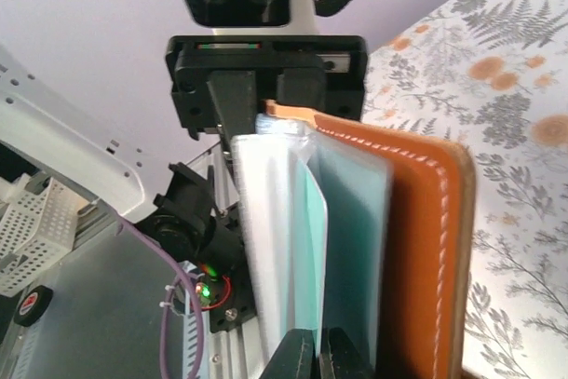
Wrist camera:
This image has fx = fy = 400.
| camera range to the brown cover near (x=434, y=189) | 0.07m. |
| side offset from the gripper to the brown cover near (x=434, y=189) | Right by 0.02m. |
| required vertical TCP shift to the brown cover near (x=434, y=189), wrist frame | Up by 0.04m. |
